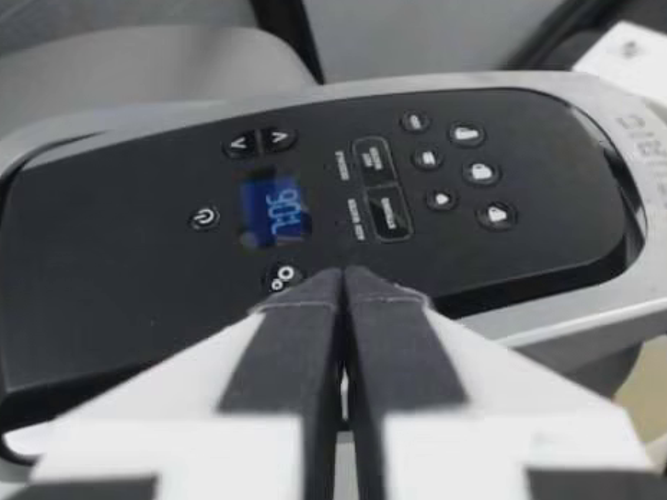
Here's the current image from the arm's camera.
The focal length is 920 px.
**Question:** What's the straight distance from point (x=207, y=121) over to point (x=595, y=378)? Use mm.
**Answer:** 139 millimetres

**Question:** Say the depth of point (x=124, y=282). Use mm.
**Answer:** 245 millimetres

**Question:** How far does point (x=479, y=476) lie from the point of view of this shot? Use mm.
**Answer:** 62 millimetres

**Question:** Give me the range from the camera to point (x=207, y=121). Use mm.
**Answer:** 284 millimetres

